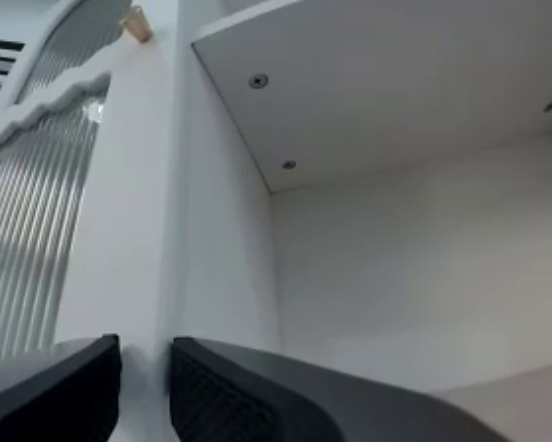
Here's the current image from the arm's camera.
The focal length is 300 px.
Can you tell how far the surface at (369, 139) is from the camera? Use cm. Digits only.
31.3
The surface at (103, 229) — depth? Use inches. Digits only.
4.9
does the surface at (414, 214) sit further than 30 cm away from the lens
yes
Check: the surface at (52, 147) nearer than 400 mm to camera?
yes
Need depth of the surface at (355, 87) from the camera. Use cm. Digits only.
24.9
